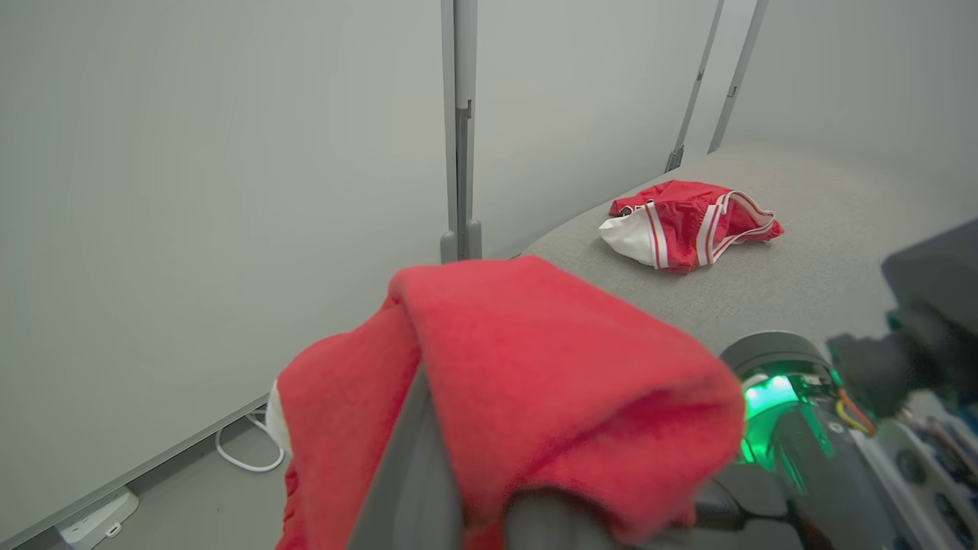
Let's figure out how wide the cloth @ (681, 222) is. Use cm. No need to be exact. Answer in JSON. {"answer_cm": 20}
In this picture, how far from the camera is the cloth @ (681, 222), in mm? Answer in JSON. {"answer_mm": 466}
